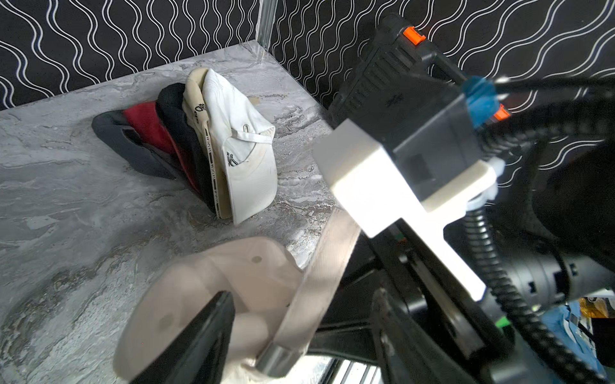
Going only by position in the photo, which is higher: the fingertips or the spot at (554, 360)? the fingertips
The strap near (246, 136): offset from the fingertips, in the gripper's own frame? left: 4.5 inches, down: 1.3 inches, forward: 14.5 inches
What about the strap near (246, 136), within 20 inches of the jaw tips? yes
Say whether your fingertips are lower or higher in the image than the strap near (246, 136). lower
